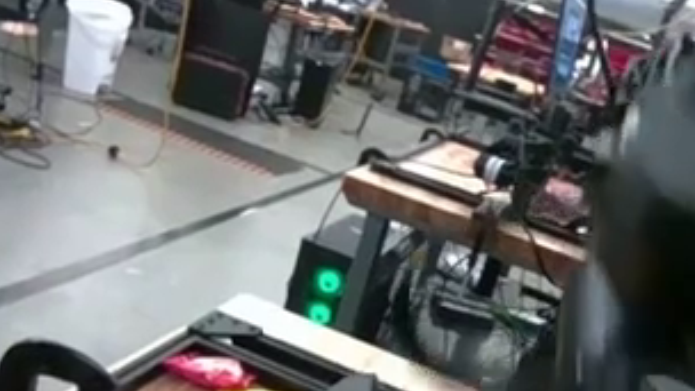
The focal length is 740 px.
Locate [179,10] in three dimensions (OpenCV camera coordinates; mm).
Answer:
(-1184, -1316, 5766)

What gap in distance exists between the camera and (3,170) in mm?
3865

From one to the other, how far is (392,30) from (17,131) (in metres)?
2.61

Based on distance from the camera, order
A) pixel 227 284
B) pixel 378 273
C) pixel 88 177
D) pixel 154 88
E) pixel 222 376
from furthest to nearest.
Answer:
pixel 154 88 → pixel 88 177 → pixel 227 284 → pixel 378 273 → pixel 222 376

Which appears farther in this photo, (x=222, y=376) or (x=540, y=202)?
(x=540, y=202)

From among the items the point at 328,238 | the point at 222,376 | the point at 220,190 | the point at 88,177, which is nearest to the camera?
the point at 222,376

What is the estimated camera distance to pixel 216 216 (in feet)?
13.25

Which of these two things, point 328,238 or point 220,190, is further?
point 220,190

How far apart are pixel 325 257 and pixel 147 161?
2550 millimetres

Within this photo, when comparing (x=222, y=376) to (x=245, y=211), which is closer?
(x=222, y=376)

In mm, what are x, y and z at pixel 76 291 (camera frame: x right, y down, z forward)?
(-982, 362, 2849)

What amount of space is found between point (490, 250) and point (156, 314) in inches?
60.32

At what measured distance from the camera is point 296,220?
14.076ft

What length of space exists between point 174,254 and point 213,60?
8.629 feet

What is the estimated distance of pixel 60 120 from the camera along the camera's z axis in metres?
4.92

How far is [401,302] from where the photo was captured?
9.034 ft

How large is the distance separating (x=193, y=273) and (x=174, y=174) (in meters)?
1.36

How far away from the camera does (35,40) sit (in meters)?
5.32

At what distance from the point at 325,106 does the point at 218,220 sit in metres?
2.19

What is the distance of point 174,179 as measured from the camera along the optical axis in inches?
173.82

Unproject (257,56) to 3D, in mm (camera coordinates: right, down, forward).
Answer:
(-632, -997, 5703)

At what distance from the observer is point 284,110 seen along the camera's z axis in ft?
19.86

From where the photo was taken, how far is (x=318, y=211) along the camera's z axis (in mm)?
4536
